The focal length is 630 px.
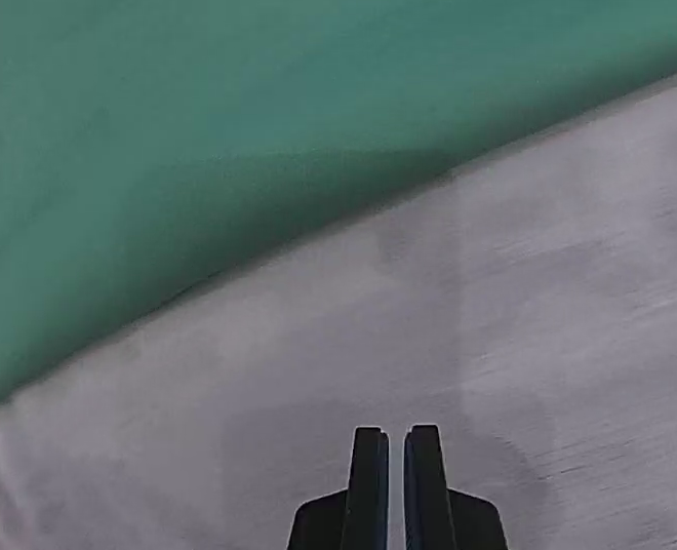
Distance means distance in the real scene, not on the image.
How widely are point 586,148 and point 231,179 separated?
96mm

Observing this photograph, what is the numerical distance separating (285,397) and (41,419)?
13.3cm

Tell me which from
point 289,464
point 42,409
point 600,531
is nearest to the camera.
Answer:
point 600,531

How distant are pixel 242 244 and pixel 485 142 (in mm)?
73

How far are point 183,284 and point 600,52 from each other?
0.135 metres

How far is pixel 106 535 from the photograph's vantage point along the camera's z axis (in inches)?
8.98

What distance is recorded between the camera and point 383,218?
162mm

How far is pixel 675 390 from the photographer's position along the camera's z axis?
0.121m

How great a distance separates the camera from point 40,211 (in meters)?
0.226

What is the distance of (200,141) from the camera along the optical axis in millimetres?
183

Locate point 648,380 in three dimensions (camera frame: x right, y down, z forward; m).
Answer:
(0.067, 0.023, 0.125)

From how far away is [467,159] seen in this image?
5.71 inches

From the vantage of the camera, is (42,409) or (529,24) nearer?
(529,24)

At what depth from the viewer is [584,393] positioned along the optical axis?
13.2 centimetres

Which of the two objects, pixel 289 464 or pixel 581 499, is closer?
pixel 581 499

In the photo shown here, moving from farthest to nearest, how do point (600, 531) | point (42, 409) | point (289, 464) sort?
1. point (42, 409)
2. point (289, 464)
3. point (600, 531)

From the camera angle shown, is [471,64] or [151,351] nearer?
[471,64]

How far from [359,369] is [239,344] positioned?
0.042 meters

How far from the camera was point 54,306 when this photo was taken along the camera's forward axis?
0.222 meters

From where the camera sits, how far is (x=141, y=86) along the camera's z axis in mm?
198

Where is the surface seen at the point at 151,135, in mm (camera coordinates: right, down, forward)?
(-60, -44, 194)

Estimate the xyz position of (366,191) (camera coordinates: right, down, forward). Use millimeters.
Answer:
(7, -21, 158)

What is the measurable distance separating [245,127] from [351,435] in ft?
0.295
